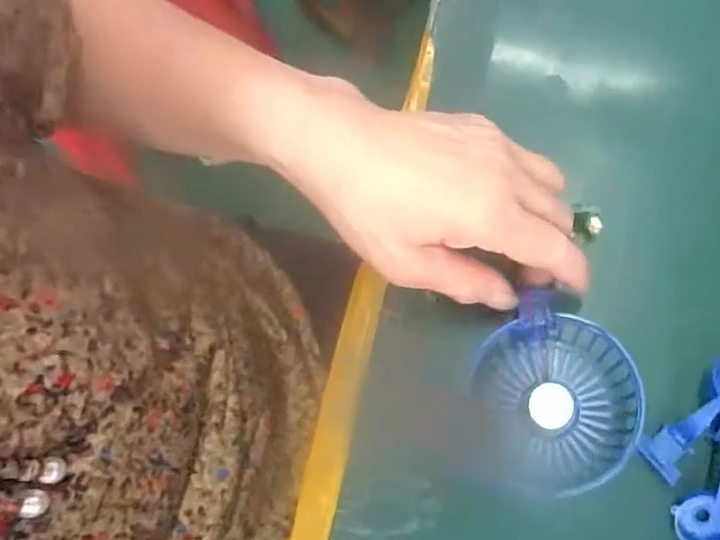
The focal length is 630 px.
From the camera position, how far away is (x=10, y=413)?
276 mm

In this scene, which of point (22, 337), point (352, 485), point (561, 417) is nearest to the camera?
point (22, 337)

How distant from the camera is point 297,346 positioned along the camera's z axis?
468 millimetres

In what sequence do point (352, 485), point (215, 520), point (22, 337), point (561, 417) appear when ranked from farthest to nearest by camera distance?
point (215, 520) > point (352, 485) > point (561, 417) > point (22, 337)

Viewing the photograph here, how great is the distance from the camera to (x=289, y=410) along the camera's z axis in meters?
0.455

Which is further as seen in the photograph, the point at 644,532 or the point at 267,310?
the point at 267,310

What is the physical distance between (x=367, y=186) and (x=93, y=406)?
0.158 meters

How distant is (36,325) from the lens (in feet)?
0.939

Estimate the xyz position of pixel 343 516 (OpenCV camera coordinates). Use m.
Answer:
(-0.007, 0.131, 0.336)

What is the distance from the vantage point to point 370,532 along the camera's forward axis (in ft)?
1.084

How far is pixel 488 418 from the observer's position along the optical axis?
1.108 feet

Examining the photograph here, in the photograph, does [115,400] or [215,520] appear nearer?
[115,400]

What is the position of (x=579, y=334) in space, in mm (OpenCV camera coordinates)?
(121, 35, 329)

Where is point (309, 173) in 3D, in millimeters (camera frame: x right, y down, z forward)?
(-19, -41, 290)

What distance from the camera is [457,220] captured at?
27.7 centimetres

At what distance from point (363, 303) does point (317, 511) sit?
0.115 meters

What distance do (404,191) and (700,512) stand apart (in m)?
0.222

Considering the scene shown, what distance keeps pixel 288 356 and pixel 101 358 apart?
0.162 meters

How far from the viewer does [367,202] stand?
28.4cm

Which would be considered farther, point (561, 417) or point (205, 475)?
point (205, 475)

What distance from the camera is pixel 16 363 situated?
0.279 metres

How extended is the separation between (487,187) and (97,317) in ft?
0.601

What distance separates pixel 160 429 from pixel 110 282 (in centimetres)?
8.5
